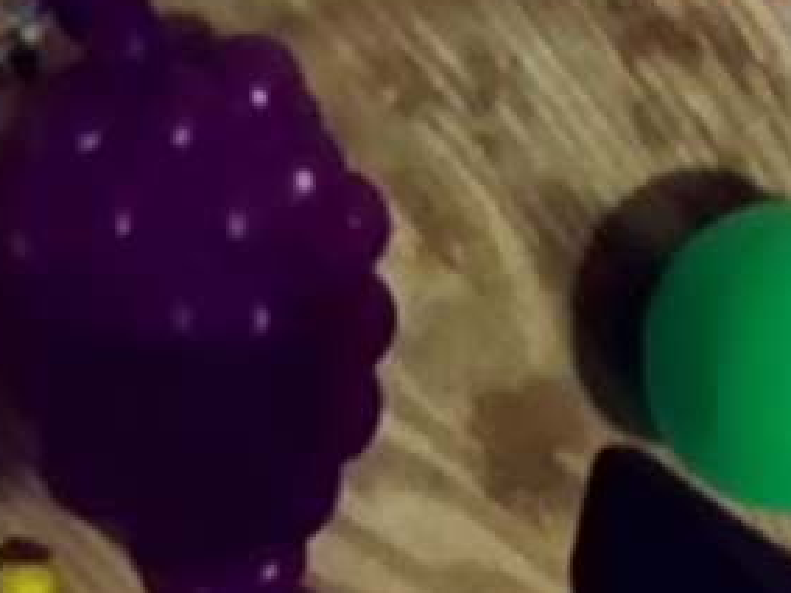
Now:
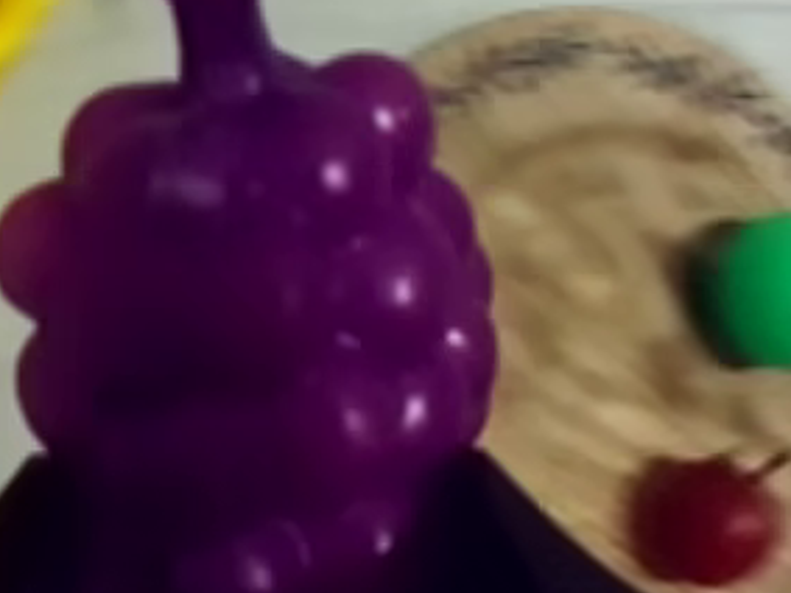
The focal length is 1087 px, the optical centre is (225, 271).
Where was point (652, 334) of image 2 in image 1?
[520, 374]
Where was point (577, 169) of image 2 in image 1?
[428, 53]
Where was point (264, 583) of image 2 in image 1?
moved
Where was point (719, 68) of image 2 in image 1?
out of view
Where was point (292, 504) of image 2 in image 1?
moved
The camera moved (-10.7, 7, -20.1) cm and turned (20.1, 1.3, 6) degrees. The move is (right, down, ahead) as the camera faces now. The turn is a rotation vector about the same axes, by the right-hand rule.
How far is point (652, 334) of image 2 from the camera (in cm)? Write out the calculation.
Match in image 1: (520, 374)
Lens distortion: too large to triangulate
Depth ≈ 41.7 cm
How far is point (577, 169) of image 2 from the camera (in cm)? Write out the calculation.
Match in image 1: (428, 53)
Lens distortion: too large to triangulate
Depth ≈ 42.3 cm
